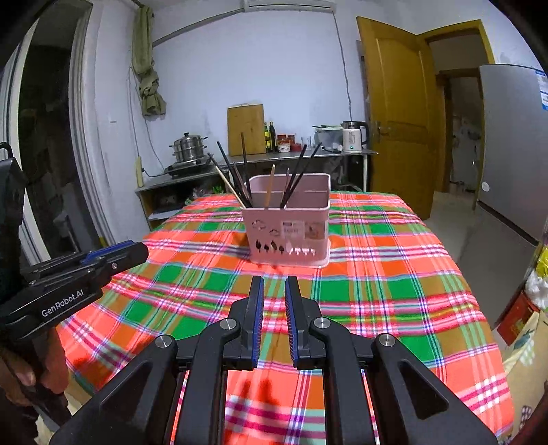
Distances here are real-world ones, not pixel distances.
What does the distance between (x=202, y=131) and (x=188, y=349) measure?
1928 millimetres

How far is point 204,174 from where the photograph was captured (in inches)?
53.30

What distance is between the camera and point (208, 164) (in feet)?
5.151

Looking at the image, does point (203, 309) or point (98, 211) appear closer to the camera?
point (203, 309)

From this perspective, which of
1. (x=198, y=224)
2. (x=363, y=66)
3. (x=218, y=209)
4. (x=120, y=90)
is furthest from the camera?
(x=363, y=66)

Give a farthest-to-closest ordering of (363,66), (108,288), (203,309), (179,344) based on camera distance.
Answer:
(363,66) > (108,288) > (203,309) > (179,344)

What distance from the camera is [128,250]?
14.5cm

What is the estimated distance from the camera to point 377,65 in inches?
45.06

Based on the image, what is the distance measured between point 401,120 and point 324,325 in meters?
1.932

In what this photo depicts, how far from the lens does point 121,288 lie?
1.099 ft

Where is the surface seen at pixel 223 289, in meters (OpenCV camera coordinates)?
(-0.080, 0.098, 0.332)

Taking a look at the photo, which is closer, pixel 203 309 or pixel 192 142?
pixel 203 309

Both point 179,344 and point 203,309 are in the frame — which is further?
point 203,309

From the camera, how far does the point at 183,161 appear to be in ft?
4.746

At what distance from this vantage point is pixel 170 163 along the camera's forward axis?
1.743 meters

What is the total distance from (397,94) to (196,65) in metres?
1.753

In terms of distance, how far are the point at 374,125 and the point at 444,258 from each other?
148.2 cm

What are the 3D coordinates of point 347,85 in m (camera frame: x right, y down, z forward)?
(0.700, -1.334, 1.526)

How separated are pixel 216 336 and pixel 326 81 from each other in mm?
2055

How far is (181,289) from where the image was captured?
1.103 feet

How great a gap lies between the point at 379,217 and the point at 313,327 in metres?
0.476

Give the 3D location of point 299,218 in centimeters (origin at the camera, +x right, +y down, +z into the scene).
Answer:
(4.2, -1.7, 32.6)

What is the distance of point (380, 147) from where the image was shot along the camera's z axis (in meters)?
1.464
